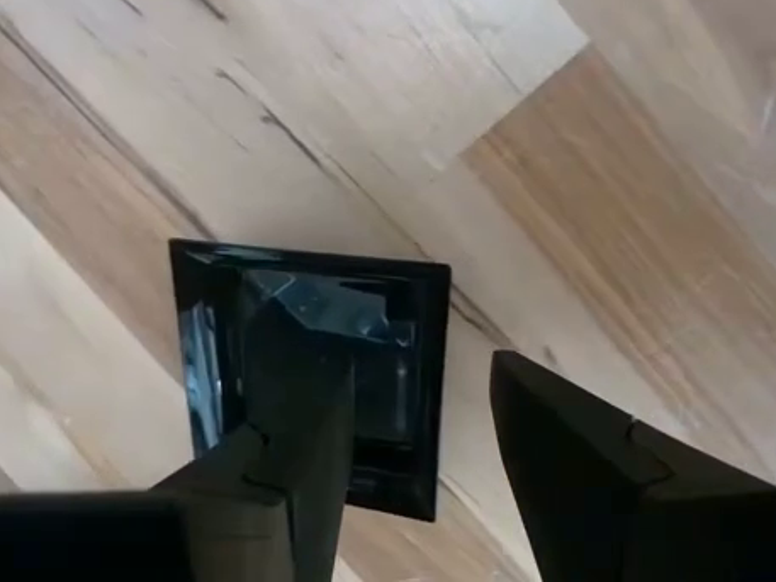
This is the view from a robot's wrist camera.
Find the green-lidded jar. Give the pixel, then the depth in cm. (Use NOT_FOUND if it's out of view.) NOT_FOUND
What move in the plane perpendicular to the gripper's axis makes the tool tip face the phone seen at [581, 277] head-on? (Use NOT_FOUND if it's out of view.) NOT_FOUND
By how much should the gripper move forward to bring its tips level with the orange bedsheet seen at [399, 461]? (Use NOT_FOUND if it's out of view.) NOT_FOUND
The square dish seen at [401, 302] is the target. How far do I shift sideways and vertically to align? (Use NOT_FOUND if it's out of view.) 0.5 cm left / 0.5 cm up
